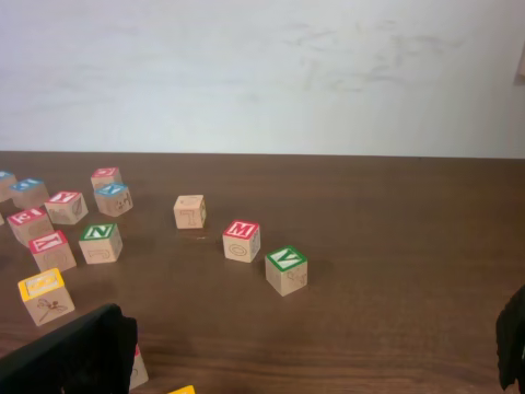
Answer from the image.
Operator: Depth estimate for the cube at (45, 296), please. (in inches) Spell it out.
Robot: twelve inches
